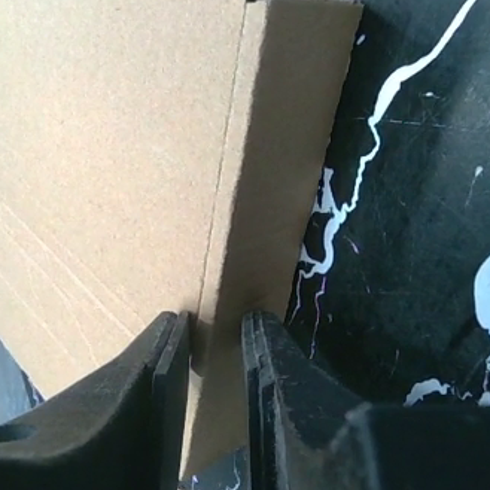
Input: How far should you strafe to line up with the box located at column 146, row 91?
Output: That's 0.6 in to the left.
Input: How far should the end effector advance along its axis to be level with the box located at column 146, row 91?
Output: 1.4 in from the fingertips.
